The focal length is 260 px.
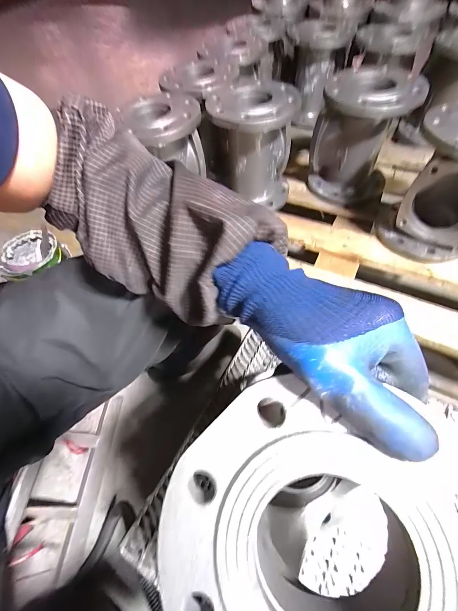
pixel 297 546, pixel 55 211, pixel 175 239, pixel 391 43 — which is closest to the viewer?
pixel 175 239

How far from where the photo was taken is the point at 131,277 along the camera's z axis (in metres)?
0.230

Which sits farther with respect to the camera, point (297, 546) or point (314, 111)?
point (314, 111)

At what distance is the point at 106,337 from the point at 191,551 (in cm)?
20.1

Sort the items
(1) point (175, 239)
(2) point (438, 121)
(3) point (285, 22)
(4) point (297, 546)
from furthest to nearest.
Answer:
(3) point (285, 22), (2) point (438, 121), (4) point (297, 546), (1) point (175, 239)

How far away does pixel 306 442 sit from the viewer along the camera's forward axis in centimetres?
15.6

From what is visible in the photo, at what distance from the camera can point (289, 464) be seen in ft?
0.507

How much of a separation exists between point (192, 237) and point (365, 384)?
135 mm

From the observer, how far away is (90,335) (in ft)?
0.909

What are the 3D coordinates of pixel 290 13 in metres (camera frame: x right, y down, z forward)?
(0.189, -0.893, 0.806)

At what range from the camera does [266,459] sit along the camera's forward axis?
0.157m

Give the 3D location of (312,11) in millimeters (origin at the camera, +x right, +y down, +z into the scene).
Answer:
(256, -896, 803)

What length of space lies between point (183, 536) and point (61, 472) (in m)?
0.573

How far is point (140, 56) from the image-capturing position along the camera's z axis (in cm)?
182.9

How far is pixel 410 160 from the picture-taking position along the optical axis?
0.718 m

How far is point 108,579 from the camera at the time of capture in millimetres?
463

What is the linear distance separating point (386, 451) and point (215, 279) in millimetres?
139

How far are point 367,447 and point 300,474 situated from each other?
0.136 ft

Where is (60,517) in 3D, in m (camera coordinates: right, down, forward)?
(-0.309, 0.388, 0.484)

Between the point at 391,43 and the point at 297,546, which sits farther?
the point at 391,43

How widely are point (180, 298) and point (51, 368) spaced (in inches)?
6.81

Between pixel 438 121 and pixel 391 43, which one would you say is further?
pixel 391 43

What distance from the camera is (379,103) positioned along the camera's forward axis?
495mm
